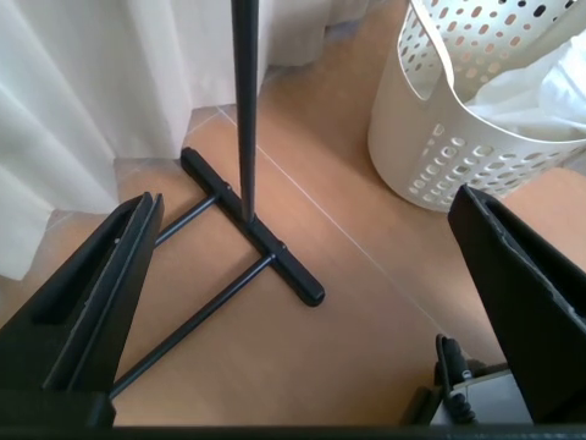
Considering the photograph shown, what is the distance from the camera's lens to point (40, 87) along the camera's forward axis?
0.50m

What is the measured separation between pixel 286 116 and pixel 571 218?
0.66 m

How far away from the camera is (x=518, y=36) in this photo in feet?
2.62

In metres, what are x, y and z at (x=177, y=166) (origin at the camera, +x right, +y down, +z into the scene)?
(-0.245, -0.113, 0.833)

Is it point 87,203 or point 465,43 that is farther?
point 465,43

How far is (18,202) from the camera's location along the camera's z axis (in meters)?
0.62

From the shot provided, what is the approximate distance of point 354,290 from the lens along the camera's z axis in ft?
2.53

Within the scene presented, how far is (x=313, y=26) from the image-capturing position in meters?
0.83

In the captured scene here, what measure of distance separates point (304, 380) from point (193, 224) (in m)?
0.36

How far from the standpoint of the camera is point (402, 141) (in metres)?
0.69

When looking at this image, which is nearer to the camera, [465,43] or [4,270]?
[4,270]

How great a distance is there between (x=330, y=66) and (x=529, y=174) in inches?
21.04

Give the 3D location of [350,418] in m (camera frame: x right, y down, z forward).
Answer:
(0.098, 0.340, 0.687)

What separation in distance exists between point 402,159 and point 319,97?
31.3 centimetres

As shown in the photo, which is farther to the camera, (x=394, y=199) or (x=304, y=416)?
(x=394, y=199)

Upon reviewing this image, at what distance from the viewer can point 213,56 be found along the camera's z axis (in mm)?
735

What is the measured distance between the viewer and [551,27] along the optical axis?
753 mm

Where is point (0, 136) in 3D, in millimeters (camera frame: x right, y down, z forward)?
(-380, -109, 498)

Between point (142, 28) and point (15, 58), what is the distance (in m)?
0.16

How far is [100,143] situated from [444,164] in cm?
59.9

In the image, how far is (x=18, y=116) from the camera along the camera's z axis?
0.46 meters
